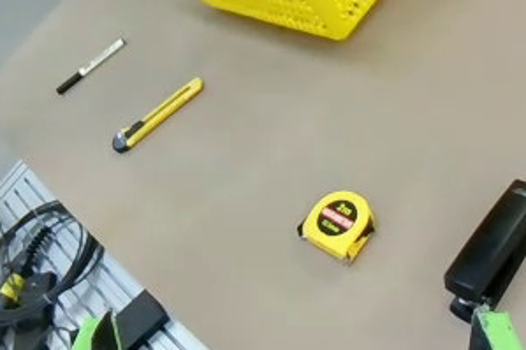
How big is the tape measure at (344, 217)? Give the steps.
Real size ≈ 5.8 cm
Edge pixels: (323, 249), (358, 196)
Apparent size = √((358 − 323)² + (249 − 196)²) = 64 px
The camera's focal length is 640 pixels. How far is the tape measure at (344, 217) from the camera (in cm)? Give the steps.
Depth = focal length × real size / apparent size = 640 × 5.8 / 64 = 58.0 cm
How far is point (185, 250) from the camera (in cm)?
66.3
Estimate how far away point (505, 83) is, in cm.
60.3
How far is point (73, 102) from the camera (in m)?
0.95
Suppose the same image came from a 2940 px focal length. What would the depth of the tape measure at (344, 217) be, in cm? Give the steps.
Depth = focal length × real size / apparent size = 2940 × 5.8 / 64 = 266.4 cm
